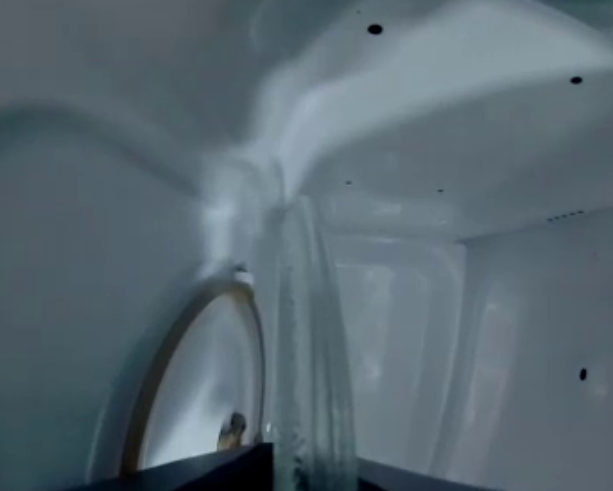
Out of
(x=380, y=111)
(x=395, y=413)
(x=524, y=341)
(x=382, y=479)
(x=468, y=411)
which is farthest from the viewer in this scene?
(x=395, y=413)

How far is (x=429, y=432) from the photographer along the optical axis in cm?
22.2

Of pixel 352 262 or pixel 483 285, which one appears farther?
pixel 352 262

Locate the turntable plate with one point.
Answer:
[312,404]

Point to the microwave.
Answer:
[572, 332]

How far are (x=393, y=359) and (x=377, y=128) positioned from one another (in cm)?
21.4

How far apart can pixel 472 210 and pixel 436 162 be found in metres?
0.07

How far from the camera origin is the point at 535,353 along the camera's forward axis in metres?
0.15

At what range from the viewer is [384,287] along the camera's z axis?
262 millimetres

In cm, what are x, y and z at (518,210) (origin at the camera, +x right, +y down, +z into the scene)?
(13.2, -2.9, 15.2)

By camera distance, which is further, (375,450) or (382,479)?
(375,450)

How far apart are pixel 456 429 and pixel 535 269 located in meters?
0.16

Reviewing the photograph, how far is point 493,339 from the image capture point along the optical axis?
19.2 cm

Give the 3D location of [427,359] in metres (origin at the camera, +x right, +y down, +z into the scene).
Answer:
(0.124, 0.108, 0.243)

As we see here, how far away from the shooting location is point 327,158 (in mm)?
160

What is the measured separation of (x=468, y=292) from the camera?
0.23 meters

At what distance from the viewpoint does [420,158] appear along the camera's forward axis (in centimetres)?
14.5

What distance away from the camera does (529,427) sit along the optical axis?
0.13 metres

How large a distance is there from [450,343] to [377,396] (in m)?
0.09
